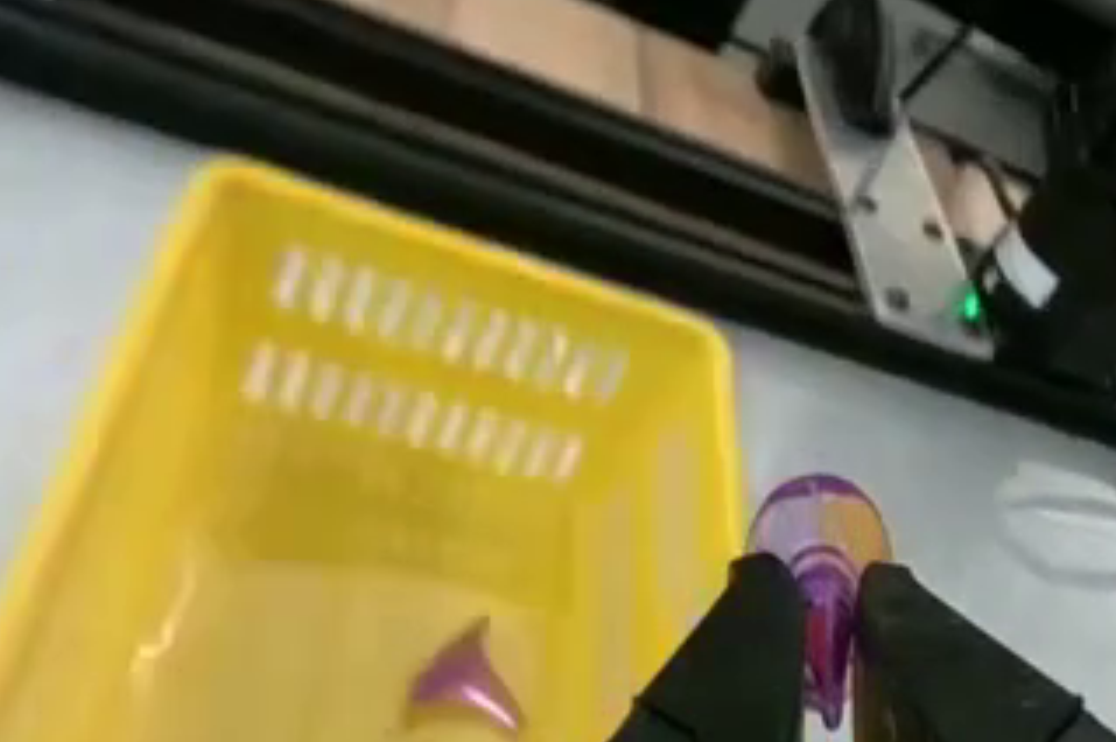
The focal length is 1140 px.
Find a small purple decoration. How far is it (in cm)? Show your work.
Pixel: (460, 684)
Edges: (410, 707), (496, 676)
Size in pixels = sqrt((496 - 410)**2 + (707 - 676)**2) = 91 px
Actual size ~ 1.7 cm
Depth = focal length * actual size / size in pixels = 1140 * 1.7 / 91 = 21.3 cm
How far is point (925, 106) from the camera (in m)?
0.511
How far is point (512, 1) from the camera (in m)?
0.445
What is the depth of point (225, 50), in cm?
33.2
